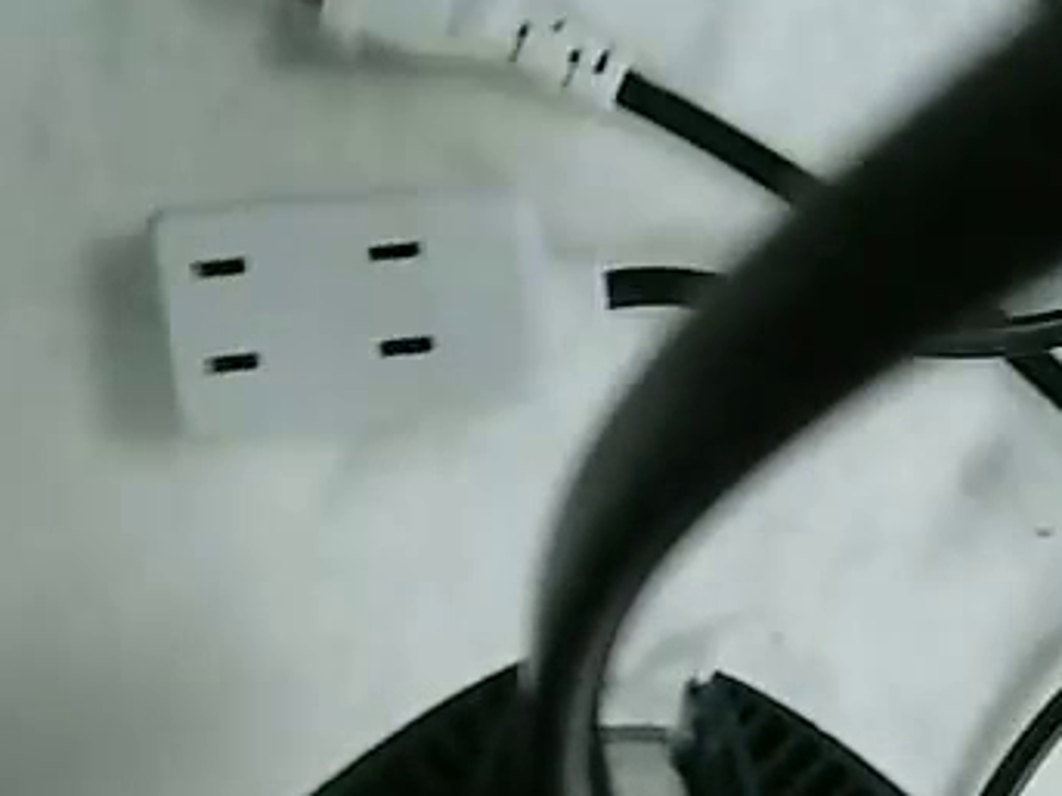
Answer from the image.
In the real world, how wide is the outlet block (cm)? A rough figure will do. About 3cm, judging by the image.
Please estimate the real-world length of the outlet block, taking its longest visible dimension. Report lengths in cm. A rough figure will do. Looks like 5cm.
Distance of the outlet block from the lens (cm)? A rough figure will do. Around 19cm.
